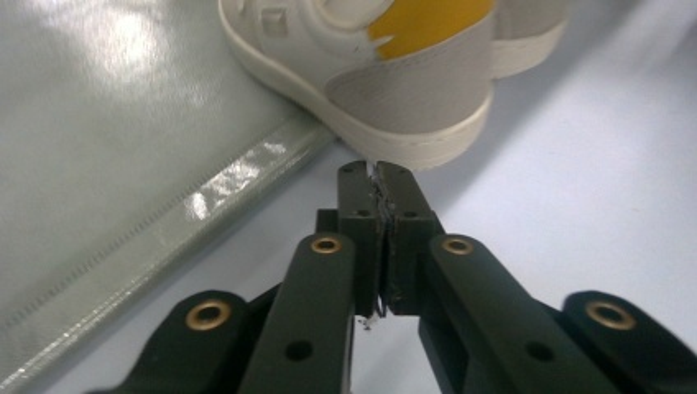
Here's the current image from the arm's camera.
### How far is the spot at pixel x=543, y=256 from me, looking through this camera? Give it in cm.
14.9 centimeters

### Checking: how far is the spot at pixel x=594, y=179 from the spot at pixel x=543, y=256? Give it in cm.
5.0 centimeters

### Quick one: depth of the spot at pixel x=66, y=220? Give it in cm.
14.8 centimeters

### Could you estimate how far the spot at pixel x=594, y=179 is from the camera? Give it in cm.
16.5 centimeters

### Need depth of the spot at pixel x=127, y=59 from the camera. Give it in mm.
186 millimeters

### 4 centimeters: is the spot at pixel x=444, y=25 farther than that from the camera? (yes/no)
yes

